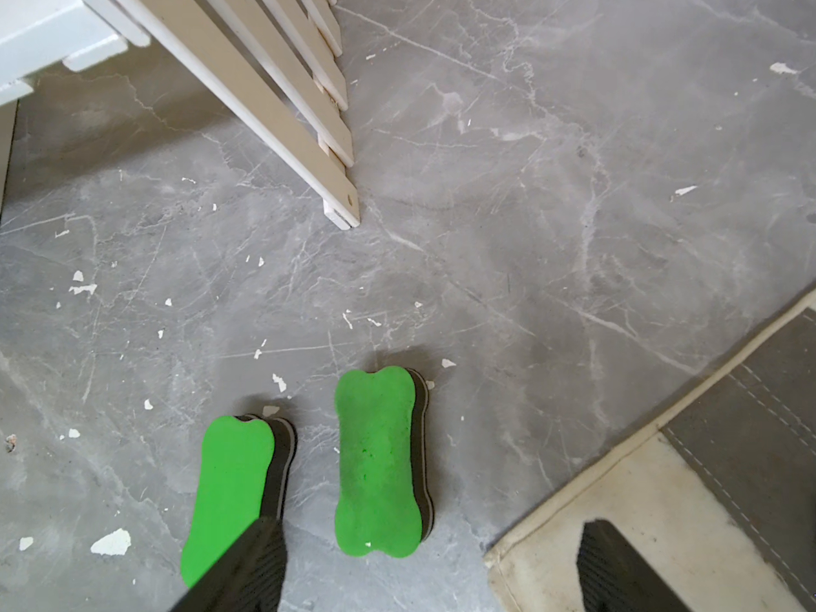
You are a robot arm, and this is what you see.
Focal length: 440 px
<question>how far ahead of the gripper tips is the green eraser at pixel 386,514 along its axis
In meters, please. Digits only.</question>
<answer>0.061</answer>
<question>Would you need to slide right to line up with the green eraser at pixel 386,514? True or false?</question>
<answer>false</answer>
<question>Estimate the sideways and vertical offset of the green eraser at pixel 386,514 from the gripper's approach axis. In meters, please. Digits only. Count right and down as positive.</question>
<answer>(-0.016, 0.068)</answer>
